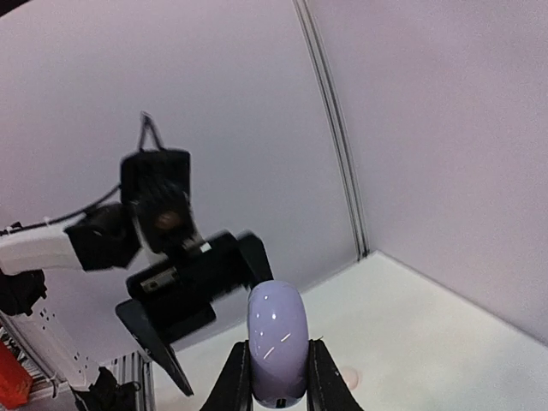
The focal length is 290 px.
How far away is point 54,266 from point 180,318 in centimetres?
20.1

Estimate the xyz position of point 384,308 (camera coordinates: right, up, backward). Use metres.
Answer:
(0.252, -0.241, -0.616)

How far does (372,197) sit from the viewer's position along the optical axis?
741 millimetres

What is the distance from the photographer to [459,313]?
0.51 metres

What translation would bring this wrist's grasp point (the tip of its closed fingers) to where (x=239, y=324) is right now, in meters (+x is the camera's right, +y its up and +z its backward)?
(-0.097, -0.266, -0.633)

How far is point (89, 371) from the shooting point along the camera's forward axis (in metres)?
0.41

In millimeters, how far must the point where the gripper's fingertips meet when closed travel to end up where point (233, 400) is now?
36

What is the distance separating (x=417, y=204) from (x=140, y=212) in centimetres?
57.7

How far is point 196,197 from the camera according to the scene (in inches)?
25.87

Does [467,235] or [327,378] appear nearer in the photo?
[327,378]

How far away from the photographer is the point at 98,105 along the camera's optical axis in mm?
525

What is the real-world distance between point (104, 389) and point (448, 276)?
30.08 inches

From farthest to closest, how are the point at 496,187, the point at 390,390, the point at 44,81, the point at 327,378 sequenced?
the point at 44,81, the point at 390,390, the point at 496,187, the point at 327,378

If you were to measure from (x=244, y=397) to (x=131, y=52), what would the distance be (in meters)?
0.67

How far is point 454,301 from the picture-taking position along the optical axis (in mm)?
548

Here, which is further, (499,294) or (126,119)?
(126,119)

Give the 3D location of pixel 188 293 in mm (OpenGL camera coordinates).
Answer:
(-72, -74, -228)

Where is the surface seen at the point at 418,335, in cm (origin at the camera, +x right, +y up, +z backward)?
(29.2, -26.7, -50.8)

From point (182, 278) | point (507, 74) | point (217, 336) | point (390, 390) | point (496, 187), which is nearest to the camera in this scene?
point (182, 278)

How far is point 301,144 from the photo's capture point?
0.72 m

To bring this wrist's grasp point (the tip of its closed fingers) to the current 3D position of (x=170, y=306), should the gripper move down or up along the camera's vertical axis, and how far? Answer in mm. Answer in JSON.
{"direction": "down", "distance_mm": 33}

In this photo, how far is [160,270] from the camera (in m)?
0.22

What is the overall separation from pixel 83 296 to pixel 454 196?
2.831 ft

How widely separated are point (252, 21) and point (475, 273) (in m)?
0.75

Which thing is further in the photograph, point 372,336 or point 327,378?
point 372,336

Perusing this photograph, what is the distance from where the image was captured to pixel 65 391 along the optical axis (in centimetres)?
55.0

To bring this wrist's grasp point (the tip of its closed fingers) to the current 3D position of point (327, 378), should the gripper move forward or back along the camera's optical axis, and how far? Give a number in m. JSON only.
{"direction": "back", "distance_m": 0.026}
